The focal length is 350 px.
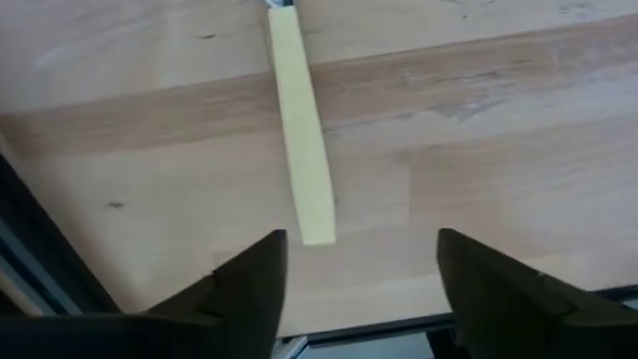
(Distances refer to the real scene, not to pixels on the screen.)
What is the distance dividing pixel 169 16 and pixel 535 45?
152mm

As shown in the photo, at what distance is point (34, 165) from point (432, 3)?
196 mm

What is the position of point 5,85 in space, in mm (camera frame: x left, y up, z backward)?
(131, 39, -149)

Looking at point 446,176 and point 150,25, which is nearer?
point 150,25

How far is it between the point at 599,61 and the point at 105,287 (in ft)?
0.972

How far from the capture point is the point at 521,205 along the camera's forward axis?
19.9 cm

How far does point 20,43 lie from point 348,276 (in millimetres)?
199

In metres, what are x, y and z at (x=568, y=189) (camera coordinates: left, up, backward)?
(-0.141, -0.006, -0.193)

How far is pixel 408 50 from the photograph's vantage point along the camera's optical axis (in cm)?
14.7

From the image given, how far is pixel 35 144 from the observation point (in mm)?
165

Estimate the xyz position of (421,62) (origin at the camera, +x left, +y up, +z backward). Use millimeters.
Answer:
(-44, 51, -150)

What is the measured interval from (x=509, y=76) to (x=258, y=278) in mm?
143

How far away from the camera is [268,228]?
0.200 metres

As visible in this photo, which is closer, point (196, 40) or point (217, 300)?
point (217, 300)

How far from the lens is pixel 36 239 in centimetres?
18.5

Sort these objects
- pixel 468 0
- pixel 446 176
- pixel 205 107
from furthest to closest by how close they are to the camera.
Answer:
pixel 446 176, pixel 205 107, pixel 468 0

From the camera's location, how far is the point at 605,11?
0.461 ft

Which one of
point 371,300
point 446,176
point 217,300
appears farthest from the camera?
point 371,300

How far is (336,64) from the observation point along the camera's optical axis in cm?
14.9

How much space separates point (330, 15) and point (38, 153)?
150 mm

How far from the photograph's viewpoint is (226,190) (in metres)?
0.184

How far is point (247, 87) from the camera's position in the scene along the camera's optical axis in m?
0.153

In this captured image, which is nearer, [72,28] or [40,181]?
[72,28]
